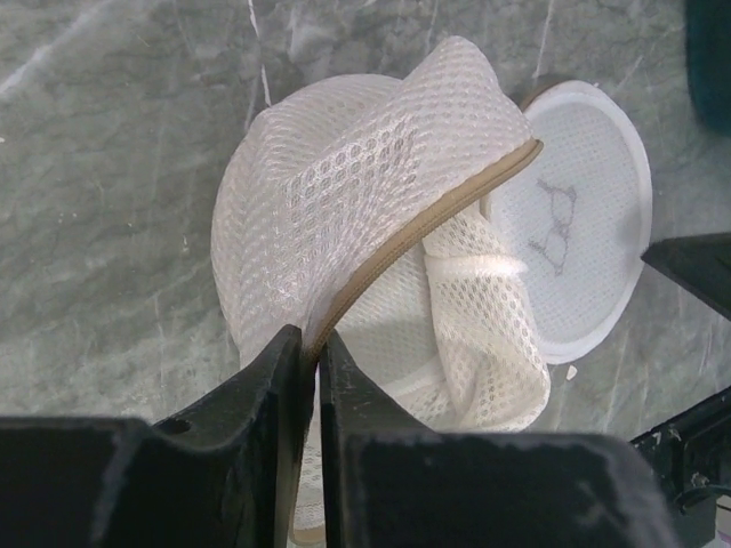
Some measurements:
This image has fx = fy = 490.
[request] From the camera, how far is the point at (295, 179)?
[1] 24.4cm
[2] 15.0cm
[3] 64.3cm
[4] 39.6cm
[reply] [2]
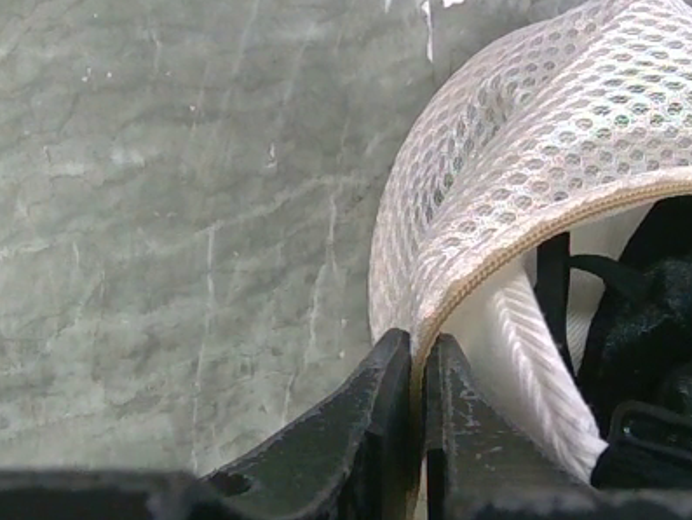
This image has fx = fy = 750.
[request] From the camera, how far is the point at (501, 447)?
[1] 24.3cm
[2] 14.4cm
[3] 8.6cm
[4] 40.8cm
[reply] [3]
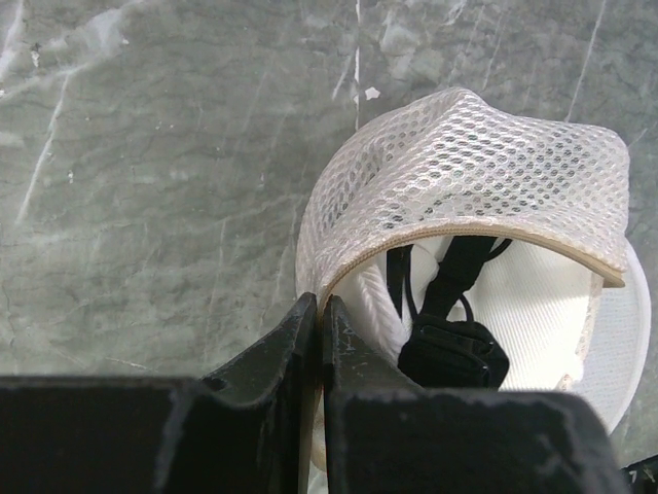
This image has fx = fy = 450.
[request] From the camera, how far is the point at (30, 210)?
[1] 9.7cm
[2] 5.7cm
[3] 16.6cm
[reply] [3]
